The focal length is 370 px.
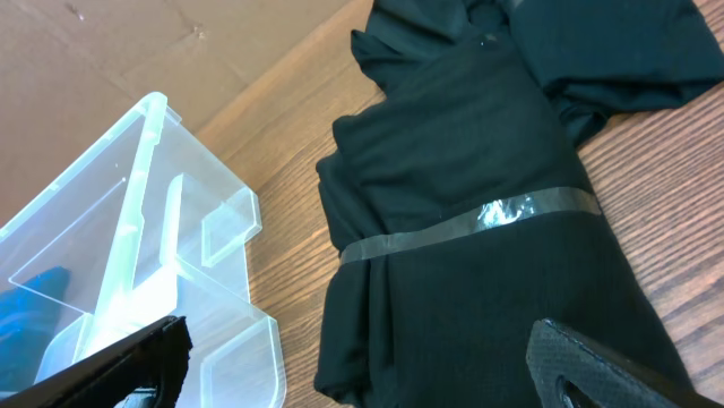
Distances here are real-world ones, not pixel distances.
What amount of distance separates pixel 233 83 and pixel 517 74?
0.489m

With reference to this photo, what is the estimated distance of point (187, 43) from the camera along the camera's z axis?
535mm

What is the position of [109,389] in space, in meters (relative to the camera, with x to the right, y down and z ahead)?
(-0.045, 0.034, 0.066)

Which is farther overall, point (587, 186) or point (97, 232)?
point (97, 232)

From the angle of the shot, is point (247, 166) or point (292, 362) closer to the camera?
point (292, 362)

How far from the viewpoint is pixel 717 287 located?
159 millimetres

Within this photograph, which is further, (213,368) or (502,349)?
(213,368)

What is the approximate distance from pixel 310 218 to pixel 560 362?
269 mm

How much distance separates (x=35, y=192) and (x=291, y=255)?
57.0 cm

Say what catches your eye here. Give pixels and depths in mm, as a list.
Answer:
- brown cardboard wall (137,45): 518 mm

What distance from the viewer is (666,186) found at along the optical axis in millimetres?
189

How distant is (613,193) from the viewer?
0.202 metres

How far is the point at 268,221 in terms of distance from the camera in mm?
366

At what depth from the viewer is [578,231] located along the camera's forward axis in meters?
0.161

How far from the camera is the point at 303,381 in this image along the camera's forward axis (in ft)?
0.810

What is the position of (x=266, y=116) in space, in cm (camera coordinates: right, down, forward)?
(-12.6, -11.7, 49.9)

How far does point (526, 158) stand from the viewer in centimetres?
18.6

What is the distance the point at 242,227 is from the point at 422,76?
0.702ft
